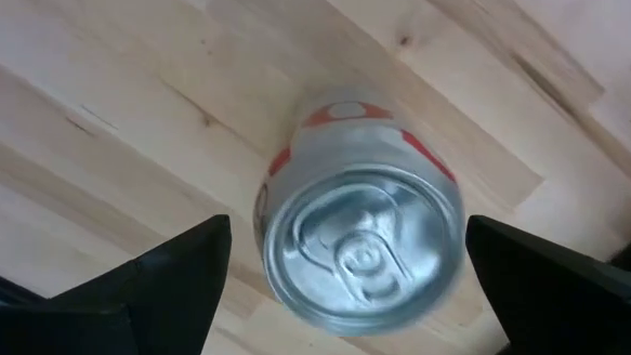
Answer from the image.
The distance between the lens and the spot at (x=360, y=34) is 186 millimetres.
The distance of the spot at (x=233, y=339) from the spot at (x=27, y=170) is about 179 millimetres.
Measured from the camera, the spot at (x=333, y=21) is 184 millimetres away.
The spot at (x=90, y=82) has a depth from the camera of 200 millimetres.
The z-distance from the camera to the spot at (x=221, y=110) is 204 millimetres.
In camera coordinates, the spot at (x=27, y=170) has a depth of 221 millimetres.
